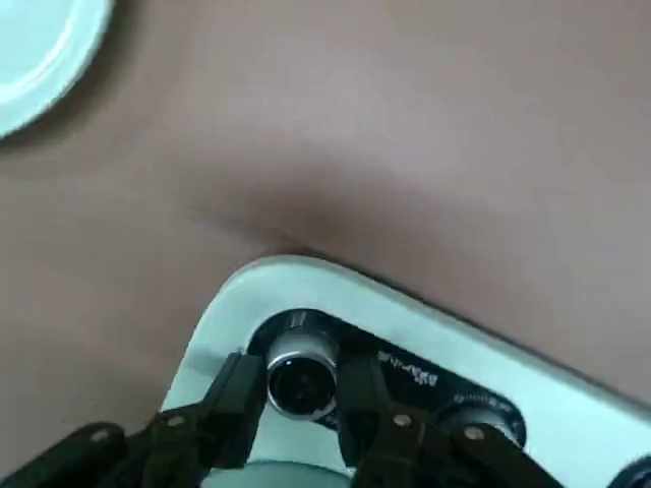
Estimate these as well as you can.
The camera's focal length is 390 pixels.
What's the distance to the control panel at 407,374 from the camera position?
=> 17.3 cm.
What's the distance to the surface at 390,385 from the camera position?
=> 17.4 cm.
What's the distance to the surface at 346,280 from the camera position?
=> 16.6 cm.
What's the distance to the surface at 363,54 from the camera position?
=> 19.3 cm.
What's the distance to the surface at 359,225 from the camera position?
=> 21.1 cm.
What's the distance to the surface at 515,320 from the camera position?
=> 21.9 cm.
